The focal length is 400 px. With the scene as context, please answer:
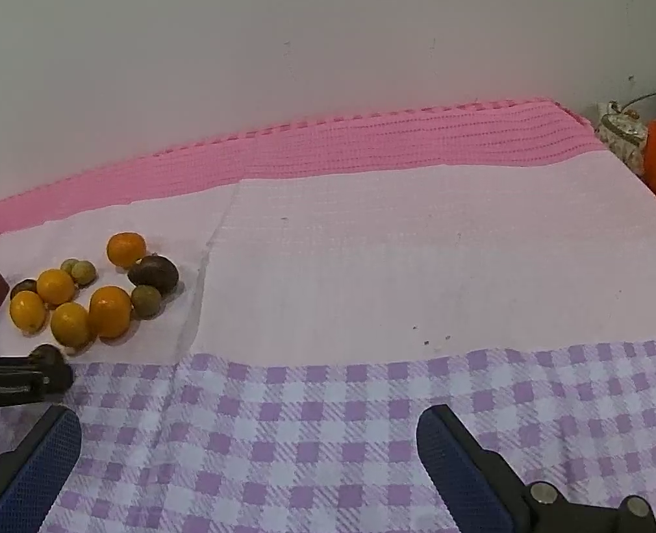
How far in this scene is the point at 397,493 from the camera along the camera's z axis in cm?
18.3

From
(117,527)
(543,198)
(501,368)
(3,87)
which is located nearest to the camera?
(117,527)

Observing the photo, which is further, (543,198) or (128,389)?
(543,198)

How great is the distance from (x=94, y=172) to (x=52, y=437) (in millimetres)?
624

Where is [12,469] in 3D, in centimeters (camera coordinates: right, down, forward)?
(-6.6, 4.4, 5.8)

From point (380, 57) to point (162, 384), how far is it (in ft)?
1.582

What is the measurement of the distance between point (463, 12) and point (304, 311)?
462 mm

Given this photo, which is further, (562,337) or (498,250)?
(498,250)

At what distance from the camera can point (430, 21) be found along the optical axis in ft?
1.504

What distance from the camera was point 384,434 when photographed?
0.210m

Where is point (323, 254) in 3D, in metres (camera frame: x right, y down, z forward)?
(-0.003, -0.010, 0.333)

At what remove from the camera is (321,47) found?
19.16 inches

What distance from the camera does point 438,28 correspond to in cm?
46.4

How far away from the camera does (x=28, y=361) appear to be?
0.203m

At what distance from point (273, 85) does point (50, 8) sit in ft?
1.192

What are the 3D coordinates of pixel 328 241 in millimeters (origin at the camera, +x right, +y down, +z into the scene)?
(1, -22, 346)

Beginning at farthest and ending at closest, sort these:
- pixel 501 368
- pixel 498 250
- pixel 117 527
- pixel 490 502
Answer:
pixel 498 250 → pixel 501 368 → pixel 117 527 → pixel 490 502

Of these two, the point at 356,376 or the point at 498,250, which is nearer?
the point at 356,376

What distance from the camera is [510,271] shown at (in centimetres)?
29.0

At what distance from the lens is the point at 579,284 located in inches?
10.68

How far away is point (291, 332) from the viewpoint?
274 mm

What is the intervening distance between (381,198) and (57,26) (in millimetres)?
524

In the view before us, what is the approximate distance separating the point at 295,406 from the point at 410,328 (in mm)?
92
